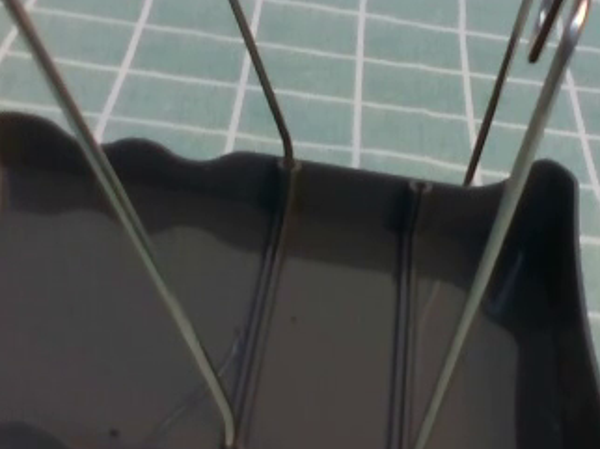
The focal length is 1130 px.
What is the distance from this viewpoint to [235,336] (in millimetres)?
449

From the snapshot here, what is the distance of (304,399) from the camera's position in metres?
0.425

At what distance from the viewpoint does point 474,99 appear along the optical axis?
2.023 feet

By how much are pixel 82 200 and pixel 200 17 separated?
7.03 inches

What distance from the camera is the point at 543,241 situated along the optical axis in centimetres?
49.7

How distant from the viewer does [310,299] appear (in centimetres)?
46.9

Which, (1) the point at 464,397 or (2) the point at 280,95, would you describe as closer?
(1) the point at 464,397

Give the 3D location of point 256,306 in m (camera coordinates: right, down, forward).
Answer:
(-0.018, 0.034, 0.462)

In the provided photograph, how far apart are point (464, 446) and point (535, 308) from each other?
87 mm

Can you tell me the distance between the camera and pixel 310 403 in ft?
1.389

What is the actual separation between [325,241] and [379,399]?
94 millimetres

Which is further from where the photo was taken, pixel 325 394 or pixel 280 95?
pixel 280 95

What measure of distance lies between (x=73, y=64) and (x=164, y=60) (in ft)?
0.156

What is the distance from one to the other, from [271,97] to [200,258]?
0.377ft

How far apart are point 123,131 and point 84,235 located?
0.085 meters

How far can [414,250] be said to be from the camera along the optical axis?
49.9 cm

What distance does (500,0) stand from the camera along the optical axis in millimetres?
707

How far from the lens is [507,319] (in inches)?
18.48

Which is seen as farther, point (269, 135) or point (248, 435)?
point (269, 135)

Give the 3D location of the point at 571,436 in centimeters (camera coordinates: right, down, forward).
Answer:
(10.0, 7.8, 40.8)

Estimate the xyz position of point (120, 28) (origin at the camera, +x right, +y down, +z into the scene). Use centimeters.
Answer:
(-9.6, -10.4, 62.2)
